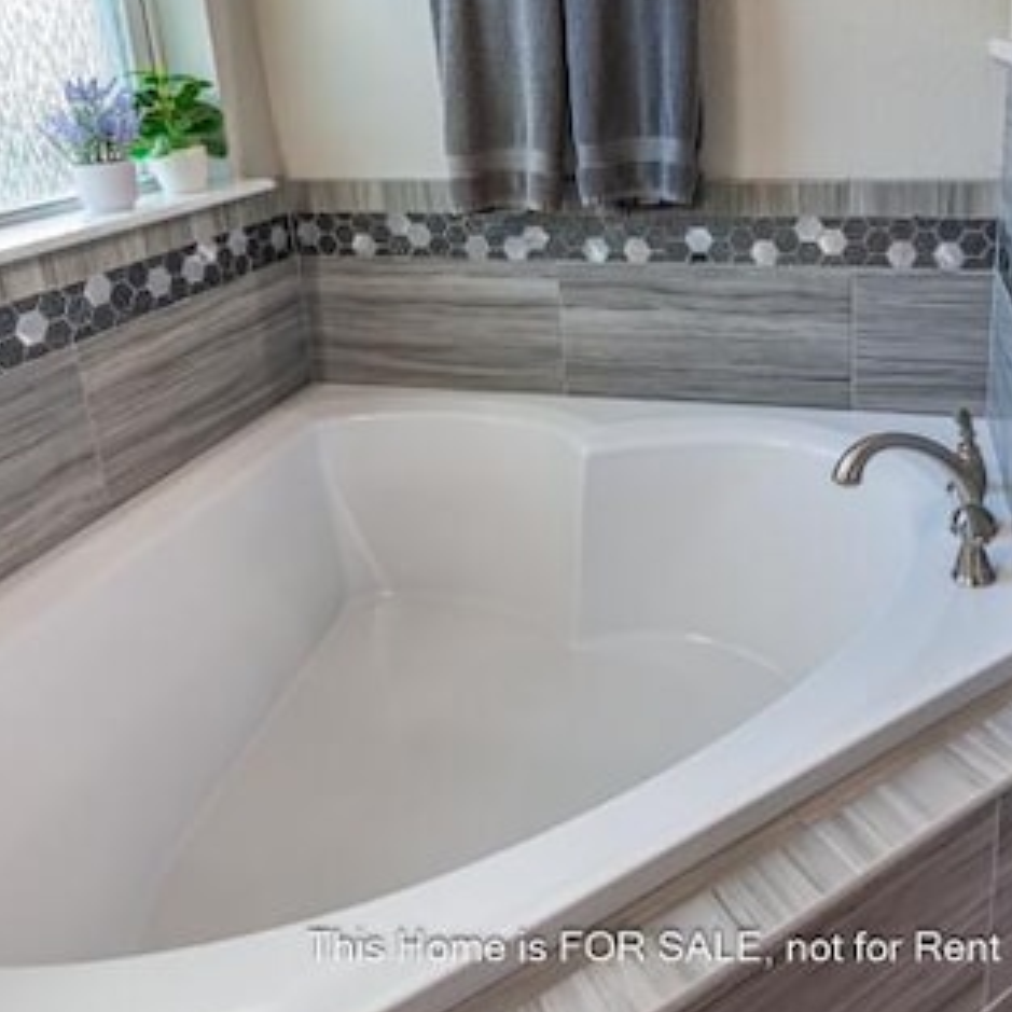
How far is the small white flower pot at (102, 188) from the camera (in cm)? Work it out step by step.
Endpoints: (75, 188), (139, 188)
Real size ~ 9.9 cm
Size in the image = 139 - 75 = 64 px
Focal length ~ 1120 px
Depth = focal length * real size / size in the image = 1120 * 9.9 / 64 = 173.2 cm
